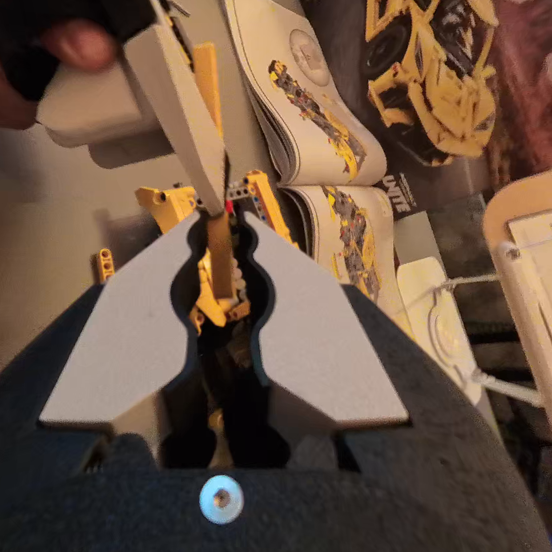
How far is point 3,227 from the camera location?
0.184 m

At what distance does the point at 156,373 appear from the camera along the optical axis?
7.0cm

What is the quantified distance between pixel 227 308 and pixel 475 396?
513mm

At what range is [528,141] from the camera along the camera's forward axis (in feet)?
1.415

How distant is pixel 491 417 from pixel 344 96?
537 millimetres

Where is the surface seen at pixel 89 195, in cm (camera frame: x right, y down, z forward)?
(-12.9, -5.5, 22.5)

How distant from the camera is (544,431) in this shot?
2.697 metres

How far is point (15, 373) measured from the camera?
6.6cm

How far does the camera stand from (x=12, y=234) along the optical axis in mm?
186

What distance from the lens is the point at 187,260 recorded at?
0.101 meters

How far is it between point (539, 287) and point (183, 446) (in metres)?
0.391

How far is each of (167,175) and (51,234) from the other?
10.6cm

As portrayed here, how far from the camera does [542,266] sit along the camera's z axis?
41.8 cm

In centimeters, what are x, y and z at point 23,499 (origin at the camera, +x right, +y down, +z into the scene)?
(-3.8, 3.3, 5.0)

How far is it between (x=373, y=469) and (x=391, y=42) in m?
0.539

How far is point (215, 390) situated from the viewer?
0.264 metres

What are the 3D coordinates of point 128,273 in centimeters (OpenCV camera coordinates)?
(-4.2, -0.1, 9.4)

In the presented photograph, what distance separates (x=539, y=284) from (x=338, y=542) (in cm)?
45.2
